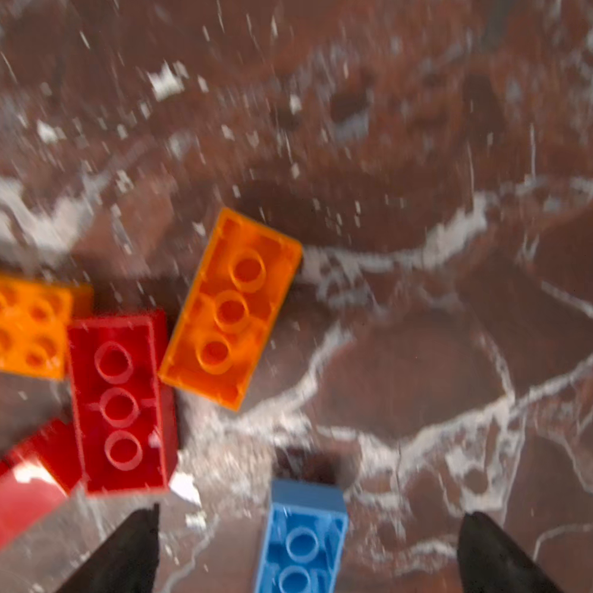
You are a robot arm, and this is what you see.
Is the robot's tool lined up with the blue lego at (x=307, y=526), allowing 1 inch of error? Write 1 for yes and 0 for no.
Answer:
0
Does the orange lego at (x=252, y=259) lie left or right of the jaws?
Answer:
left
how far ahead of the gripper tips is the orange lego at (x=252, y=259) along its axis
Measure in inches.
Answer:
3.2 inches
Camera-to-blue lego at (x=307, y=526) range, in inches?
Answer:
6.5 inches
